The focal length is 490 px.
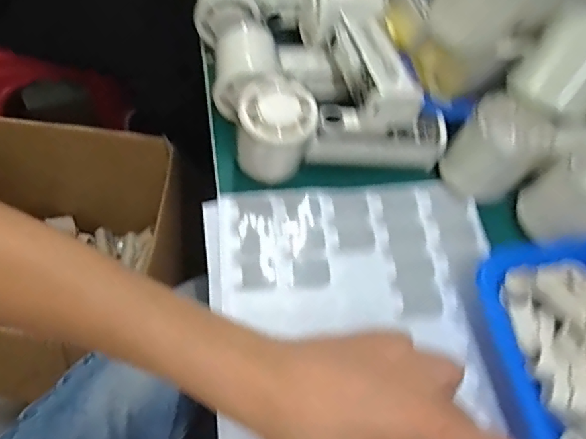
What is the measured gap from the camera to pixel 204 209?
0.379 meters

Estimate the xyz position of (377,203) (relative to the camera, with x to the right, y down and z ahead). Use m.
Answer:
(0.063, -0.011, 0.394)

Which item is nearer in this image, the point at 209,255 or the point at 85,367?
the point at 209,255

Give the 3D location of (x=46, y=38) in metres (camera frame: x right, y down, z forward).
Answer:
(-0.427, -0.315, 0.805)

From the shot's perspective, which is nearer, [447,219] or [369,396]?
[369,396]

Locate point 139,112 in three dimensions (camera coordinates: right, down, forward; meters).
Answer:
(-0.335, -0.234, 1.037)

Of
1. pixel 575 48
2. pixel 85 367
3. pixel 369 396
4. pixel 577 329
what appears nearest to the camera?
pixel 369 396

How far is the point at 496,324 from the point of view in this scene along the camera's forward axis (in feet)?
1.135

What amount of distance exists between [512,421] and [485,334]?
0.056 m

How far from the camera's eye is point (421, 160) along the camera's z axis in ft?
1.318

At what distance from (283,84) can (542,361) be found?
0.249 metres

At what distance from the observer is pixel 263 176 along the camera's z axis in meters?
0.394

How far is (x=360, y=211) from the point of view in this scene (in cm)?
39.0

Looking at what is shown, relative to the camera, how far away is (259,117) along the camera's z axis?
0.351 meters

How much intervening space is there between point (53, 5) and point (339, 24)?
607mm

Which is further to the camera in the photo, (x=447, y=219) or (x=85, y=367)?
(x=85, y=367)

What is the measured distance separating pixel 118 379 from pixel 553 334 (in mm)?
387

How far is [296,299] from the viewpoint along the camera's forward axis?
34.8 cm

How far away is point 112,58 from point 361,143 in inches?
27.15

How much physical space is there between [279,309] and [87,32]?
28.62 inches

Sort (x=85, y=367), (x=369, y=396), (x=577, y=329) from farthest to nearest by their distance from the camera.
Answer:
(x=85, y=367) > (x=577, y=329) > (x=369, y=396)

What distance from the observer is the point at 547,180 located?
37.8cm

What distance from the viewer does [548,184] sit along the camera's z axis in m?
0.378
